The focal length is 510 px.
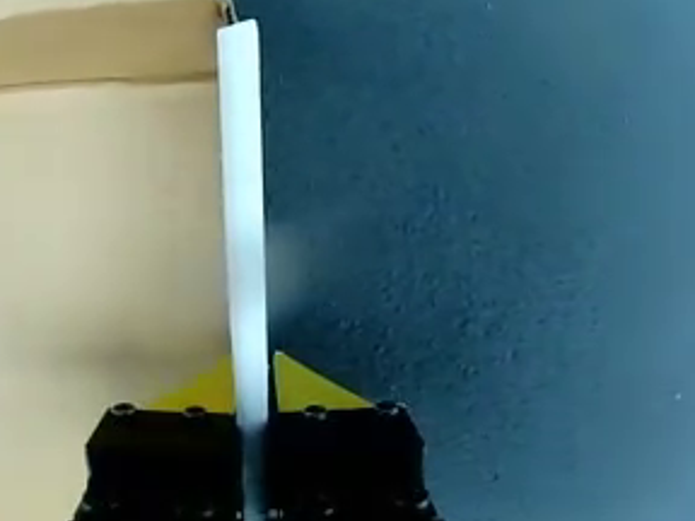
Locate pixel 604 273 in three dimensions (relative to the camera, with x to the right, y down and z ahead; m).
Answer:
(0.071, 0.006, 0.128)

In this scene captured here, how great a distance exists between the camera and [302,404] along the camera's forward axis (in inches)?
3.31

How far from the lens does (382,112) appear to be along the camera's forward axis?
0.362 ft

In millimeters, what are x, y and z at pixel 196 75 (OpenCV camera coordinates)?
(-31, -38, 98)

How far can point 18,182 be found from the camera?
0.306 feet

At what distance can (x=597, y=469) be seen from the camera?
141 millimetres

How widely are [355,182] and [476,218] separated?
0.03 metres

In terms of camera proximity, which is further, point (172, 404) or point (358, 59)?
point (358, 59)

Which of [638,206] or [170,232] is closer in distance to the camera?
[170,232]

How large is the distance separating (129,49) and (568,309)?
4.92 inches

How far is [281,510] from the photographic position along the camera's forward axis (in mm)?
69

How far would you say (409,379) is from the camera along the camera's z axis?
12.3 centimetres

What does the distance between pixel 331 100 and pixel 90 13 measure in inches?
2.26

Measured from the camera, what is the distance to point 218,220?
0.10 m

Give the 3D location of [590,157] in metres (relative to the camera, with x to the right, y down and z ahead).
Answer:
(0.065, -0.024, 0.121)

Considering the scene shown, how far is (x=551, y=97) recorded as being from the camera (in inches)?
4.60

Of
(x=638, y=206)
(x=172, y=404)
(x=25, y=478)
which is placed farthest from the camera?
(x=638, y=206)

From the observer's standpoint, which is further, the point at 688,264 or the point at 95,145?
the point at 688,264

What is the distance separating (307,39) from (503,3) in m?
0.05

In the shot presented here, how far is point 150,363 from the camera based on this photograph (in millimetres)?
105

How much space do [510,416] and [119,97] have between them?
125mm

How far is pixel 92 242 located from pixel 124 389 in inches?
1.36

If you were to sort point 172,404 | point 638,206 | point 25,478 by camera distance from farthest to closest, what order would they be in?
point 638,206, point 25,478, point 172,404
